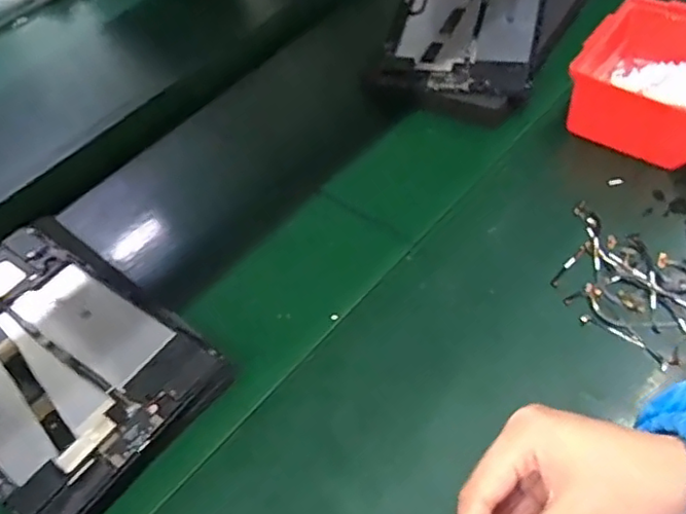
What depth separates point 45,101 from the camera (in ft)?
3.901

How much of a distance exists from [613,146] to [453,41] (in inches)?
7.68

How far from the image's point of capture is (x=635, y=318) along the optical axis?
411 mm

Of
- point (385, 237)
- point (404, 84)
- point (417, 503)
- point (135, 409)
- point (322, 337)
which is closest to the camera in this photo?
point (417, 503)

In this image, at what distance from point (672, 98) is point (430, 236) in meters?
0.239

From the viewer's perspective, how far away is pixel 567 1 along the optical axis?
2.022 feet

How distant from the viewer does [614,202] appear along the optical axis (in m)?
0.475

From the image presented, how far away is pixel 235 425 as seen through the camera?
0.414 m

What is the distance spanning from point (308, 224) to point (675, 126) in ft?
0.979

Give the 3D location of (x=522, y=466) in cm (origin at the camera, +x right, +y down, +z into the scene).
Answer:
(7.8, 9.1, 25.8)

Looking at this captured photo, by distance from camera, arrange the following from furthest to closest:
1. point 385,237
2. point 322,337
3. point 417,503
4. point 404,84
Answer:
1. point 404,84
2. point 385,237
3. point 322,337
4. point 417,503

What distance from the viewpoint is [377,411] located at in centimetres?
40.9

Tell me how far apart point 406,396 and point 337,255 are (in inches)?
5.54

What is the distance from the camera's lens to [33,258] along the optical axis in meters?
0.516

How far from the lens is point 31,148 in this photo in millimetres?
1227

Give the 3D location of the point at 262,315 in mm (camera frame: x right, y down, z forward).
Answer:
(-60, 45, 478)

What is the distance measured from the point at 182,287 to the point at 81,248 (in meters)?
0.091

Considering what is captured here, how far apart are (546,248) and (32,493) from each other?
382 millimetres

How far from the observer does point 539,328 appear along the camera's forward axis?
0.420 meters

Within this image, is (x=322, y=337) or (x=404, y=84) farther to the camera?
(x=404, y=84)

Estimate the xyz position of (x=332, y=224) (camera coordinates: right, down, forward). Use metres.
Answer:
(-0.008, -0.026, 0.524)

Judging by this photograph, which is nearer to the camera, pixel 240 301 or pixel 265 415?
pixel 265 415

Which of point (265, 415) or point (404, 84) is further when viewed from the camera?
point (404, 84)
